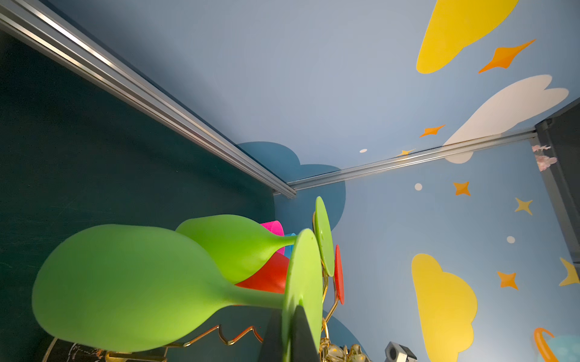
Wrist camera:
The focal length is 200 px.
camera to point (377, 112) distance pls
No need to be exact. It's 0.48 metres away.
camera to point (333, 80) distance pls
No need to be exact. It's 0.37 metres away.
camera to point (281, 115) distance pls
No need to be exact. It's 0.45 metres away.
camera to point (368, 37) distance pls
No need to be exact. It's 0.30 metres away.
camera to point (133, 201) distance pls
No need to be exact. It's 0.33 metres away.
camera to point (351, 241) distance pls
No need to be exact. It's 0.83 metres away.
